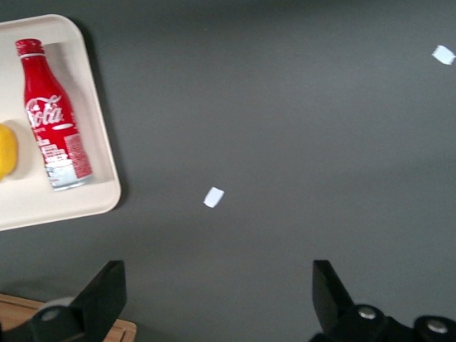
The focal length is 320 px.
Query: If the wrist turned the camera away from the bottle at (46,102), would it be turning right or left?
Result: right
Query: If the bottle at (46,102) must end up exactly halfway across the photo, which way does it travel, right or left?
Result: right
